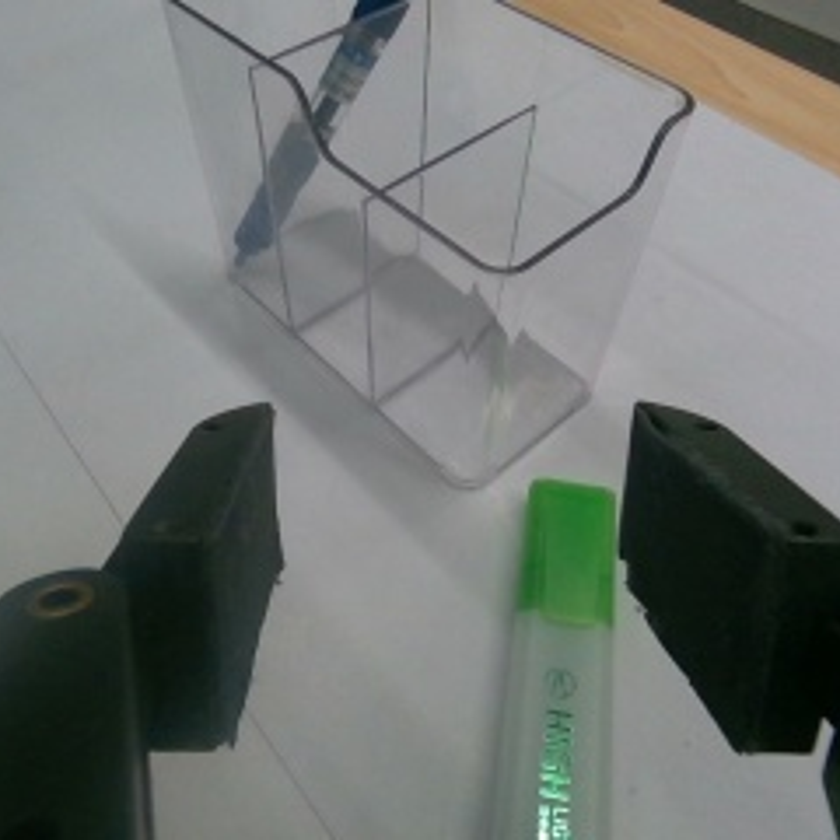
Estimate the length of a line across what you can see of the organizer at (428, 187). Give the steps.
Physical size ≈ 13.1 cm
Edges: (198, 146), (624, 295)
Apparent size = √((624 − 198)² + (295 − 146)²) = 451 px
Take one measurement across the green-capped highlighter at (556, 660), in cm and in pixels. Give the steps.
Physical size ≈ 2.3 cm
Edges: (511, 659), (609, 662)
Apparent size = √((609 − 511)² + (662 − 659)²) = 98 px
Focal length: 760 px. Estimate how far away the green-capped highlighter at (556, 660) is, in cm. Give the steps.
Depth = focal length × physical size / apparent size = 760 × 2.3 / 98 = 17.8 cm
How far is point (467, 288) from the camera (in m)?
0.160
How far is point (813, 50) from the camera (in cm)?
144.3
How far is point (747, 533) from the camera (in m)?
0.076
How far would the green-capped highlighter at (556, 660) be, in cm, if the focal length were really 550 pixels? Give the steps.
Depth = focal length × physical size / apparent size = 550 × 2.3 / 98 = 12.9 cm
